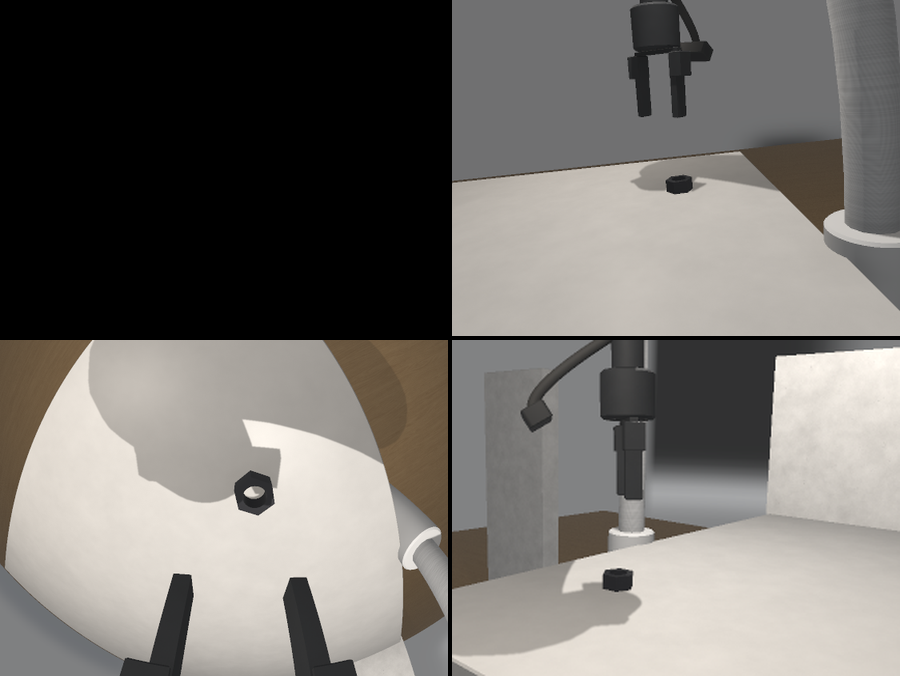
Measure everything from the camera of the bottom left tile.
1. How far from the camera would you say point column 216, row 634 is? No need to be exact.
about 41 cm
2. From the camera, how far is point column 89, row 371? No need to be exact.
about 17 cm
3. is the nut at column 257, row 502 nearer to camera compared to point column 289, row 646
yes
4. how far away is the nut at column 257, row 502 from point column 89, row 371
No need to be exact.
about 25 cm
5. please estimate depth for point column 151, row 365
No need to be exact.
about 17 cm
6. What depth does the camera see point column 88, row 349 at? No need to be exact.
about 16 cm
